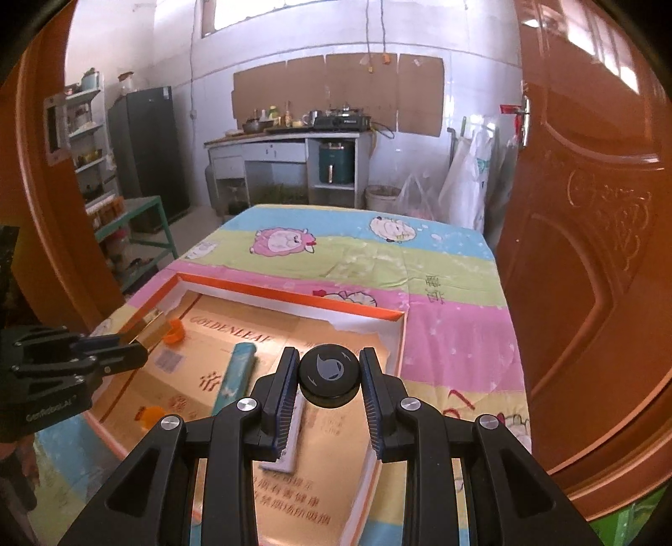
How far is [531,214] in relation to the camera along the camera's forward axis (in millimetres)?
592

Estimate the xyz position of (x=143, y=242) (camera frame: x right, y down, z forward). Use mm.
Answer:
(-1474, -355, 1630)

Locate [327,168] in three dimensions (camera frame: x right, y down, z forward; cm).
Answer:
(-2.7, -80.0, 161.1)

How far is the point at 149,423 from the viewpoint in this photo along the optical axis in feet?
0.540

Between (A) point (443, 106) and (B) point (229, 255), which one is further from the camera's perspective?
(A) point (443, 106)

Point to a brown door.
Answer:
[588,209]

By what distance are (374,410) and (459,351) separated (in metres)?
0.207

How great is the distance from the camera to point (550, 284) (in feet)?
1.562

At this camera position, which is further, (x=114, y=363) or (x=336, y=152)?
(x=336, y=152)

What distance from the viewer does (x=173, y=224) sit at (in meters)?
2.243

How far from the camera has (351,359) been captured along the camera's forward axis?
11.6 cm

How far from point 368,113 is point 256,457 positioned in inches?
82.72

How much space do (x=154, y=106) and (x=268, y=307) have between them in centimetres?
271.8

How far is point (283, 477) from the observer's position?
0.497ft

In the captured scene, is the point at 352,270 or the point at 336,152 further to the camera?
the point at 336,152

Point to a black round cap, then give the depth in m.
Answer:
(330, 376), 0.111 m

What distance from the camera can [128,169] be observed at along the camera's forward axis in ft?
5.533

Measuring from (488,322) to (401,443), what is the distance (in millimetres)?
273

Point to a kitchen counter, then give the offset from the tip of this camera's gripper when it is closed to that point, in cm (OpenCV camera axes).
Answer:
(285, 139), offset (-30.0, -100.9, 135.5)

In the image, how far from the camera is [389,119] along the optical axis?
5.292 ft
